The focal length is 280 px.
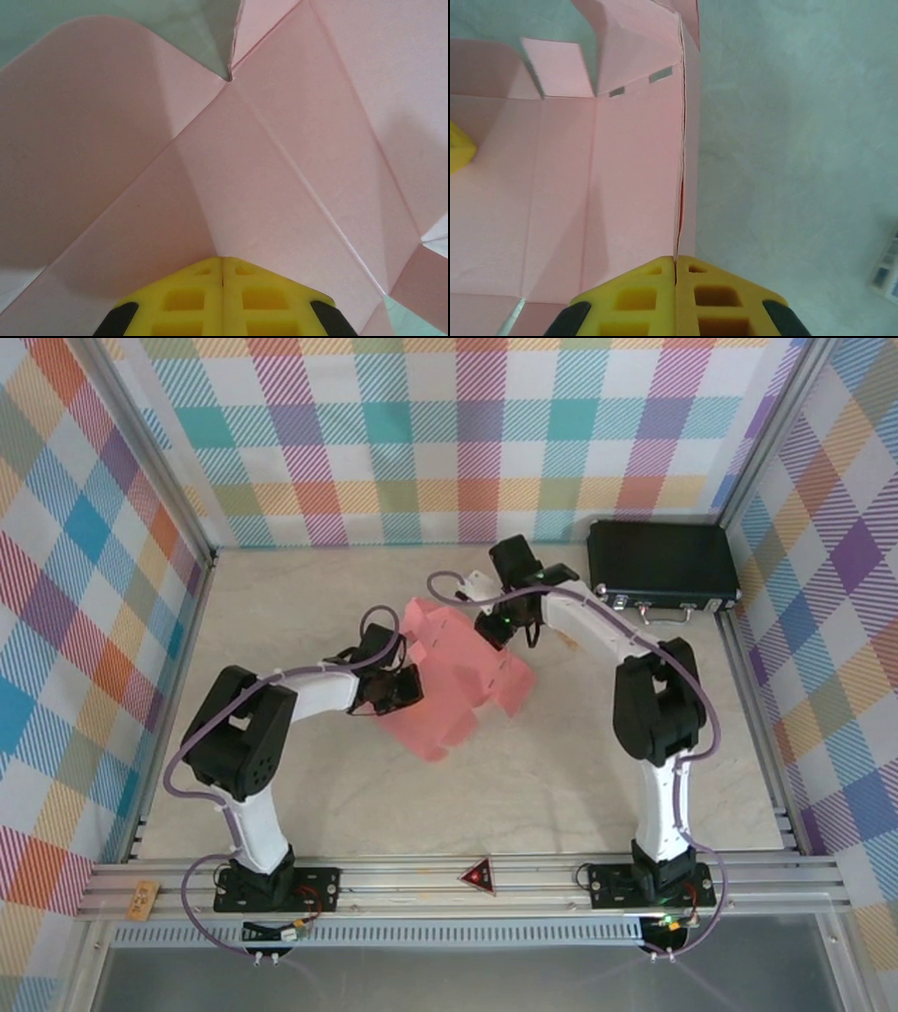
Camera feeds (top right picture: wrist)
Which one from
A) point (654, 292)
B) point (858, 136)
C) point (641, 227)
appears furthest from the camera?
point (858, 136)

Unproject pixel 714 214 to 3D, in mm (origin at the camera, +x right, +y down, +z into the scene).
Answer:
(32, 33, 199)

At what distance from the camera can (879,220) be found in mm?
203

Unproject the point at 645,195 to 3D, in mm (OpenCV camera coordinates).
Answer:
(-17, 18, 188)

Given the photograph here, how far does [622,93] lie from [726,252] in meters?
0.136

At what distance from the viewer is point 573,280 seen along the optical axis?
0.613 ft

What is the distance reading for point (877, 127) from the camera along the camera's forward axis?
20.8 centimetres

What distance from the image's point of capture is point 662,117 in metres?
0.191

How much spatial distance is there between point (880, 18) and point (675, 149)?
0.195 metres

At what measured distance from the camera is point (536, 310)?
0.586 feet

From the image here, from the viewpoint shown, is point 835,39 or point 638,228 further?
point 835,39

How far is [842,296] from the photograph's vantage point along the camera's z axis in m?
0.198

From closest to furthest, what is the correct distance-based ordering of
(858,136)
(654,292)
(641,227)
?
(654,292) → (641,227) → (858,136)

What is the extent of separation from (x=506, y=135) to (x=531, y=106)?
27mm

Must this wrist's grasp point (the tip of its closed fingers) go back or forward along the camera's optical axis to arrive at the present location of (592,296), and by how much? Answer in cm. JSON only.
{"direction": "back", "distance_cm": 2.7}

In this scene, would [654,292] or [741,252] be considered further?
[741,252]

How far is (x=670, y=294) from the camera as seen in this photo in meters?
0.066

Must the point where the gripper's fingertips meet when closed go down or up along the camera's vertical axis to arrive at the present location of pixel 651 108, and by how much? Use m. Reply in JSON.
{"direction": "up", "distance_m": 0.077}

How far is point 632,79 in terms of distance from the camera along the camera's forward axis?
19.6cm

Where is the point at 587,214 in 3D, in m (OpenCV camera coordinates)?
(-0.058, 0.032, 0.191)

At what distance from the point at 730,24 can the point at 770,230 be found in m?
0.159

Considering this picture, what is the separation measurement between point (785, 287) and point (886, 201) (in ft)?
0.330

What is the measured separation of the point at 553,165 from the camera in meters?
0.194

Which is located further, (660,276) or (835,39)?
(835,39)

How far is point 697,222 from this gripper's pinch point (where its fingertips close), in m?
0.108

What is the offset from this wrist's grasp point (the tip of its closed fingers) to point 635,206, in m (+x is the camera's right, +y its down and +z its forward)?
(-0.025, -0.009, 0.095)

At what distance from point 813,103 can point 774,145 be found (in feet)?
0.150
